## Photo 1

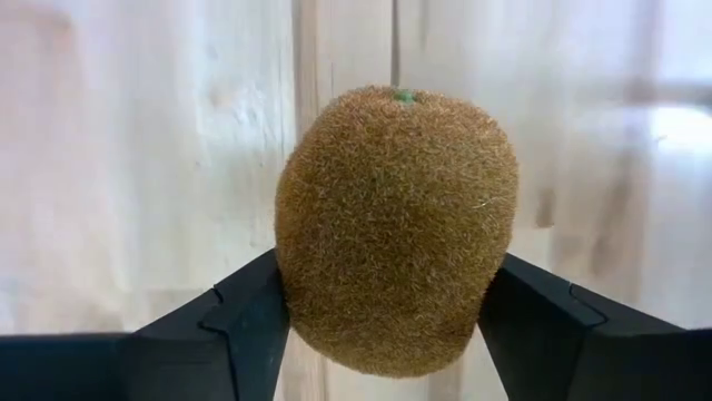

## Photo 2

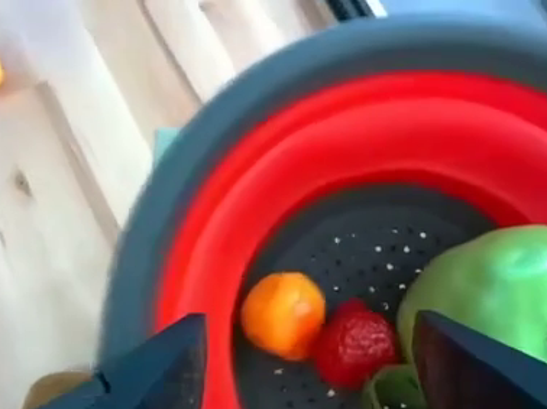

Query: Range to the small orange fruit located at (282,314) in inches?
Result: 6.6 inches.
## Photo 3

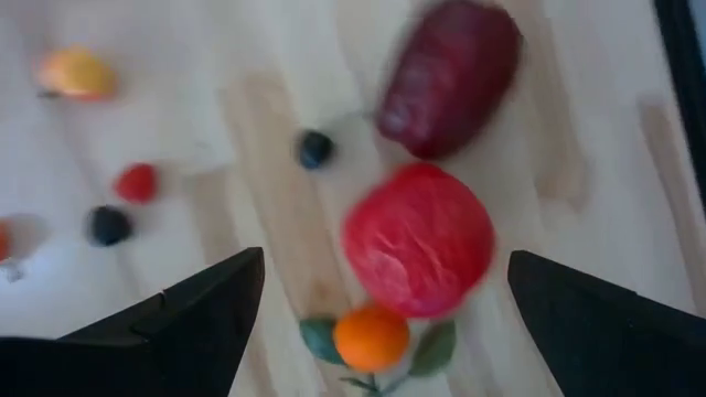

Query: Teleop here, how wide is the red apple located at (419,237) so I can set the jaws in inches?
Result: I'd put it at 2.8 inches.
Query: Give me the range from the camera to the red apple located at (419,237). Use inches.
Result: About 6.4 inches from the camera.
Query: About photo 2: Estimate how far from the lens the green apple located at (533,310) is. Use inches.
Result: About 5.2 inches.
